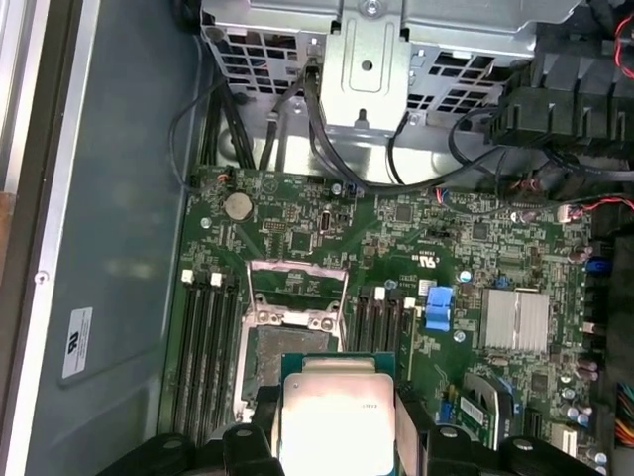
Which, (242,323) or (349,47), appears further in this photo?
(242,323)

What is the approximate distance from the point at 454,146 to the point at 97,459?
0.297 meters

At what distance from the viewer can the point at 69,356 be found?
0.173 metres

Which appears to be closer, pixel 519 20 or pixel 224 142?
pixel 519 20

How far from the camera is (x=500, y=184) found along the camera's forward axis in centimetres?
29.5

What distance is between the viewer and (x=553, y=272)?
290 mm

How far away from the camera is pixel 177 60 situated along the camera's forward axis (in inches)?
10.04

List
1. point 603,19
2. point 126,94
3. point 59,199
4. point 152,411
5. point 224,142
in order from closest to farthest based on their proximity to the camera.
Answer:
point 59,199 → point 126,94 → point 603,19 → point 152,411 → point 224,142

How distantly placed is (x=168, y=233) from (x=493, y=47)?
0.235 metres

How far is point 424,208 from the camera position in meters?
0.294

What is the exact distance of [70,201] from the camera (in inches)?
5.79

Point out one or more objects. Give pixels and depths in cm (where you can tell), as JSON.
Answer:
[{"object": "white sticker", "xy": [75, 342], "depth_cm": 17.6}, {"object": "cpu cover", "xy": [298, 266]}]

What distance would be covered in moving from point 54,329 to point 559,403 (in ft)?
1.048

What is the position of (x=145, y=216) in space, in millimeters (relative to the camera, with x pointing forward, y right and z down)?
(230, -100, -15)

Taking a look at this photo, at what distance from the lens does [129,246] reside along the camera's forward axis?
0.699 feet

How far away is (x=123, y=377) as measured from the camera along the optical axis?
0.744ft

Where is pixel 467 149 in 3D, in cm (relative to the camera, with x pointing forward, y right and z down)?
(31.3, 12.1, -7.4)

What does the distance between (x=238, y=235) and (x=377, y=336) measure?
12.6cm
